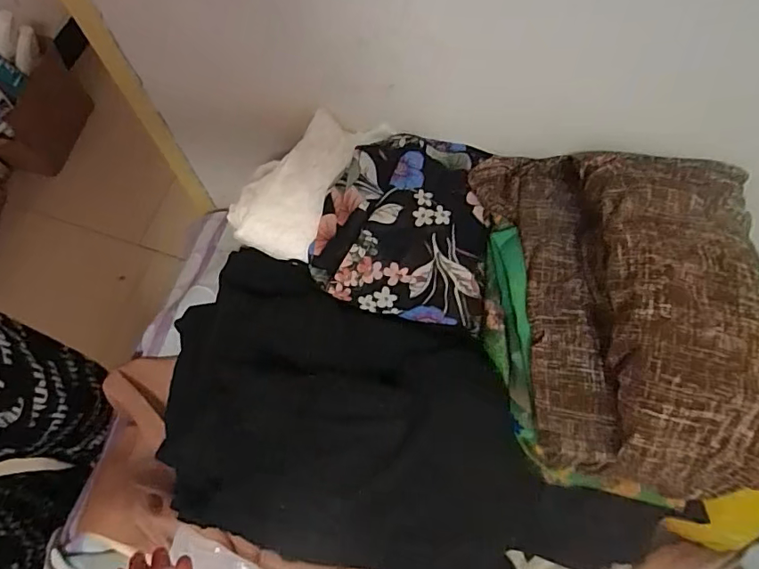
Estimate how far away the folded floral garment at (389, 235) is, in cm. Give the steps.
Endpoints: (402, 135), (402, 319)
Actual size ≈ 16.7 cm
Size in the image = 319 − 135 = 184 px
Focal length ≈ 500 px
Distance = focal length × actual size / size in the image = 500 × 16.7 / 184 = 45.4 cm
